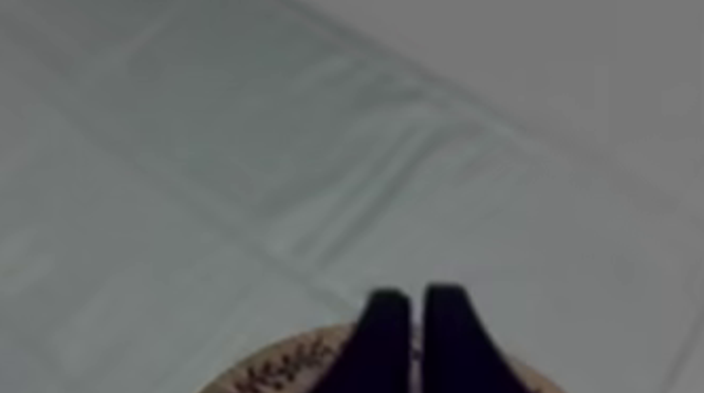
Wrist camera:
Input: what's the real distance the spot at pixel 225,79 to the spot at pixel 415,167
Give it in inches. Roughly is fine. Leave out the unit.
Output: 7
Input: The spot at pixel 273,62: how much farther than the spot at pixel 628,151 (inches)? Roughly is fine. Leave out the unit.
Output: 4
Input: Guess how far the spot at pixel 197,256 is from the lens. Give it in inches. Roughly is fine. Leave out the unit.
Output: 23
